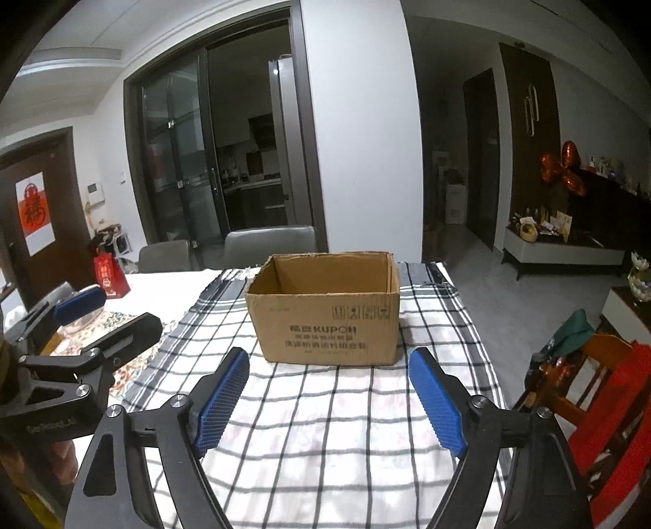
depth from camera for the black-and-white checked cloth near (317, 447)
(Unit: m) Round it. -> 0.29 m
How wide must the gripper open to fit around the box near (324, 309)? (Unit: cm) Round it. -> 23 cm
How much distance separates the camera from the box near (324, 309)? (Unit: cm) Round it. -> 36 cm
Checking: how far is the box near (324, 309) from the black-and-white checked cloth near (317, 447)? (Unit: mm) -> 200 mm
